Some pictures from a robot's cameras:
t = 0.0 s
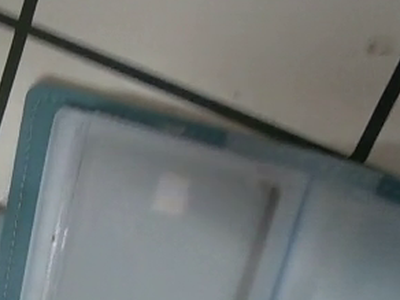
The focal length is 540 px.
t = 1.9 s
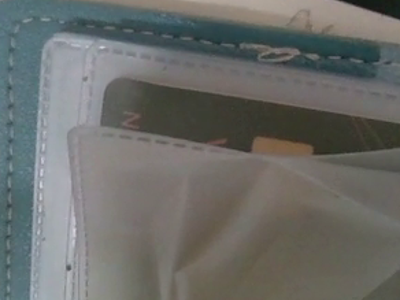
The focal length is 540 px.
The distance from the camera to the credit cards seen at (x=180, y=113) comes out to nine centimetres.
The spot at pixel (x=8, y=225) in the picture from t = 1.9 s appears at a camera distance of nine centimetres.
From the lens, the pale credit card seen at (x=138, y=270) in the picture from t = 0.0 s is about fifteen centimetres away.
